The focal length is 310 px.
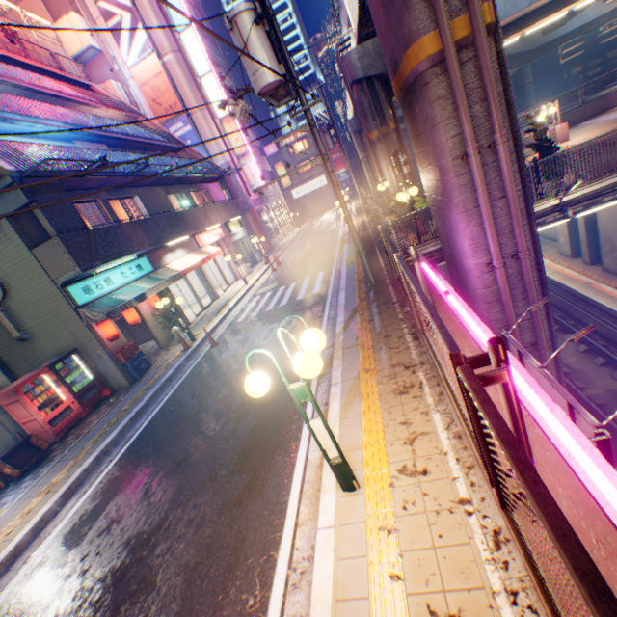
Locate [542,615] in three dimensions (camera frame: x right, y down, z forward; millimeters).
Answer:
(1729, 2271, 2281)

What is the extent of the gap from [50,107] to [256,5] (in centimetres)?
1335

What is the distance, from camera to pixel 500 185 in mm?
6758

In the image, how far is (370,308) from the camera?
8617 mm

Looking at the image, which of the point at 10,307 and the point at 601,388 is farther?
the point at 601,388

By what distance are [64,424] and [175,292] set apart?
13.3 meters

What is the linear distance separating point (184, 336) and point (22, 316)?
552 centimetres

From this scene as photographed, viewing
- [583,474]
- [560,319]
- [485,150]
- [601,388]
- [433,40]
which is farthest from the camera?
[560,319]

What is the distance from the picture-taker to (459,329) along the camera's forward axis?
4195 millimetres

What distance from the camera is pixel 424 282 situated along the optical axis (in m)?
4.08

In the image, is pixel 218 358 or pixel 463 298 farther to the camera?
pixel 218 358

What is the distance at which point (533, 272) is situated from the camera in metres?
7.40

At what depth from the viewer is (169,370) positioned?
11102mm

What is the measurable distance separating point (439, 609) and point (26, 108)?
19710mm

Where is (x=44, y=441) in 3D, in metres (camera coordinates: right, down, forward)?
(-7.65, 3.85, 8.95)

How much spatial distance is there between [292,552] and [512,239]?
7.53 m

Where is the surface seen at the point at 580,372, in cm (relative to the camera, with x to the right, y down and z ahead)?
(1112, 262, 1260)

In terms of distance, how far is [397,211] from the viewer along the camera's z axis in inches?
691

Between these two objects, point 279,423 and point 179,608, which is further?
point 279,423

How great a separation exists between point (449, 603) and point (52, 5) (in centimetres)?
4143

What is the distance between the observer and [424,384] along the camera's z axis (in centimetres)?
502

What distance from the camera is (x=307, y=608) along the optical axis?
10.3 ft

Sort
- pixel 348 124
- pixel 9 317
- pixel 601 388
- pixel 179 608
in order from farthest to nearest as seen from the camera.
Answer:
pixel 348 124 → pixel 601 388 → pixel 9 317 → pixel 179 608
